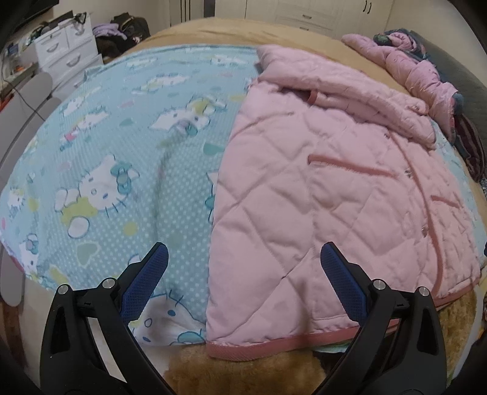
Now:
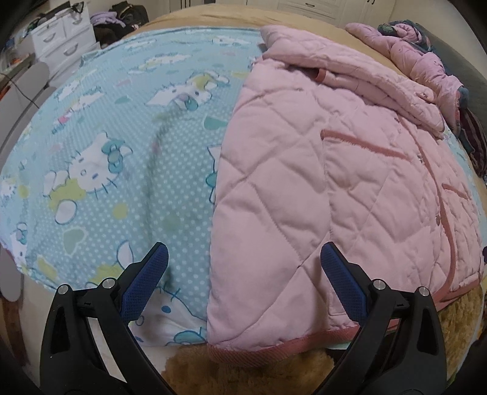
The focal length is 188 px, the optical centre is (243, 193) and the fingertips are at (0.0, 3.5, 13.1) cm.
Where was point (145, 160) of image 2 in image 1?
[152, 185]
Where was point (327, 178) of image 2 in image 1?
[312, 200]
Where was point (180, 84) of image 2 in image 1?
[181, 108]
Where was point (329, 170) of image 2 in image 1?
[314, 193]
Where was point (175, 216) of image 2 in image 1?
[179, 234]
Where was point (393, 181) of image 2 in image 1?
[375, 199]
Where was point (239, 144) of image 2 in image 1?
[234, 172]
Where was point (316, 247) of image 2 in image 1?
[300, 261]
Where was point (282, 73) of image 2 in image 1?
[275, 97]
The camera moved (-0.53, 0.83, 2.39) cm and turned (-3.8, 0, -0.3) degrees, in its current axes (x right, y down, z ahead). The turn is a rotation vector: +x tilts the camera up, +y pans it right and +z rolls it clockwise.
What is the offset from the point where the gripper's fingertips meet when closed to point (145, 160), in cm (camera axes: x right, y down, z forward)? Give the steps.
Match in image 1: (152, 185)
Lens distortion: too large to triangulate
Estimated depth ≈ 15.3 cm
Right of the camera ≈ -8.9 cm
Down from the camera ≈ -3.0 cm
Offset = (right, down, depth) − fingertips = (-8.9, -3.0, 15.3) − (0.0, 3.5, 13.1) = (-8.9, -6.5, 2.2) cm
Between the fingers? no
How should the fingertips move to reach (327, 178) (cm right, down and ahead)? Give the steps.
Match in image 1: (312, 200)
Lens distortion: too large to triangulate
Estimated depth ≈ 14.0 cm
Right of the camera ≈ 6.8 cm
Down from the camera ≈ -1.2 cm
Offset = (right, down, depth) − fingertips = (6.8, -1.2, 14.0) − (0.0, 3.5, 13.1) = (6.8, -4.7, 0.9) cm
Between the fingers? no
